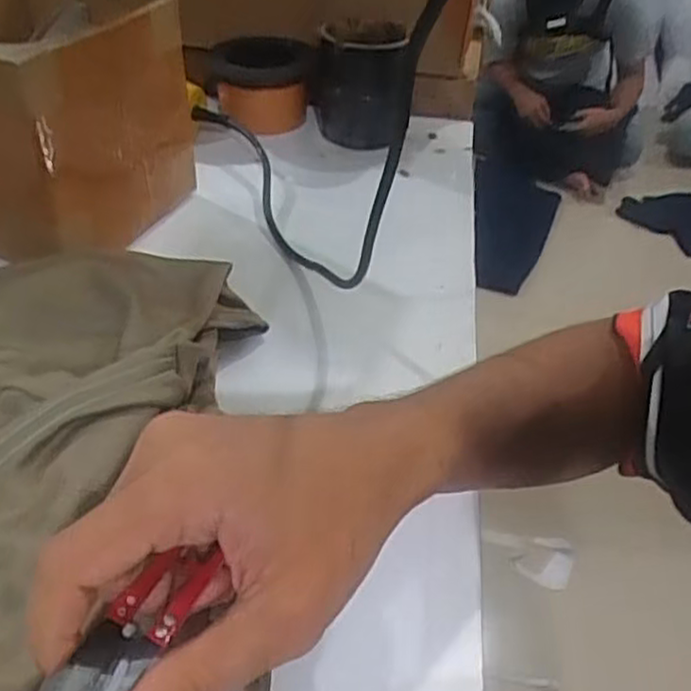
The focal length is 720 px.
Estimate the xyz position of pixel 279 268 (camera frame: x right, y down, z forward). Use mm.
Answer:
(-48, -56, 530)

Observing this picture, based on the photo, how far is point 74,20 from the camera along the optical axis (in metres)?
0.538

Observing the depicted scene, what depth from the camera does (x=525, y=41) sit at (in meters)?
2.240

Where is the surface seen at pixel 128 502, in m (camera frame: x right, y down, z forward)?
(-0.065, 0.047, 0.218)

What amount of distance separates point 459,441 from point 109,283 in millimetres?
241

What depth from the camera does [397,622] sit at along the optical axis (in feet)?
1.069

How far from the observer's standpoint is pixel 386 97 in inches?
25.45

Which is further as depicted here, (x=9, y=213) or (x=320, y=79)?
(x=320, y=79)

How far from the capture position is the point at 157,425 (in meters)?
0.242

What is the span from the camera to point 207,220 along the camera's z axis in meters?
0.580

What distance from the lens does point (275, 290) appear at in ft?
1.669

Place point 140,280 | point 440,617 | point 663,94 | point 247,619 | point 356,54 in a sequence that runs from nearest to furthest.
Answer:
point 247,619
point 440,617
point 140,280
point 356,54
point 663,94

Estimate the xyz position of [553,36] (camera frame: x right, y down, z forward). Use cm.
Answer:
(62.1, -92.3, 214.6)

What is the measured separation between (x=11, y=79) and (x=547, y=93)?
196.3cm

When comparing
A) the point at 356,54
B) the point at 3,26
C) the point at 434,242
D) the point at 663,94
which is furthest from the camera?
the point at 663,94

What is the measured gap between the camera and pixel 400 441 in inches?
10.94

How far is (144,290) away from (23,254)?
136mm

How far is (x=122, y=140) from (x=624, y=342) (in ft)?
1.173

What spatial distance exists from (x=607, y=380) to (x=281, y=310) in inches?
8.50

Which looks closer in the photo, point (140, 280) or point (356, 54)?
point (140, 280)

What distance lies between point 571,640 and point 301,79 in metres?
0.917

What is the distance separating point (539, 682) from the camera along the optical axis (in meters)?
1.114

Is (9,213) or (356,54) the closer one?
(9,213)
